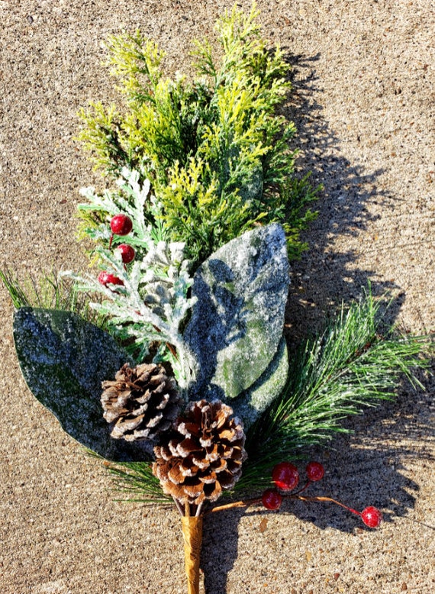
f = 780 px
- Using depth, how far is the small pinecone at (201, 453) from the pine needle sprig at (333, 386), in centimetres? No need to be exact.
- It comes to 8 centimetres.
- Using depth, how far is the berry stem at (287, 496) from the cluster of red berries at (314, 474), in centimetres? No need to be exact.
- It comes to 2 centimetres.
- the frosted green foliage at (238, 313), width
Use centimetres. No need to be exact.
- Around 5 centimetres, I'd say.
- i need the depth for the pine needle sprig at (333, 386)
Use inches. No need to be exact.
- Close to 15 inches.
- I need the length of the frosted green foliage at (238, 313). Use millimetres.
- About 85 millimetres.
